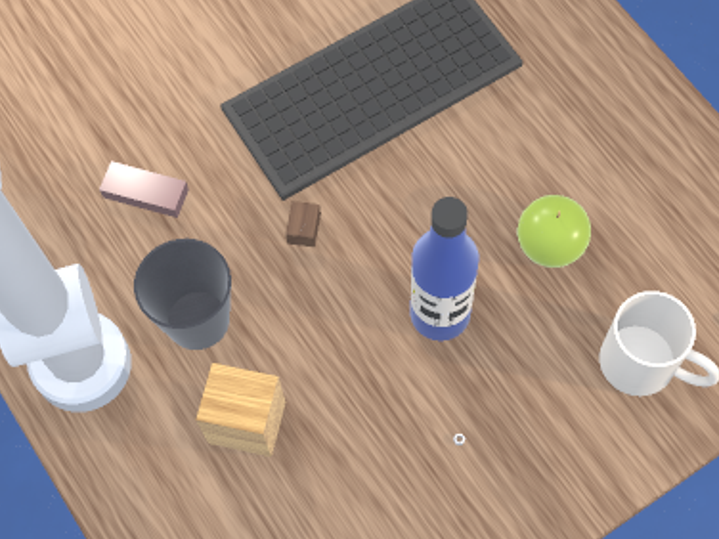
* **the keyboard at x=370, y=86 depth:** 1.33 m.
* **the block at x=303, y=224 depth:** 1.26 m.
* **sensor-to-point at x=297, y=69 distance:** 1.34 m.
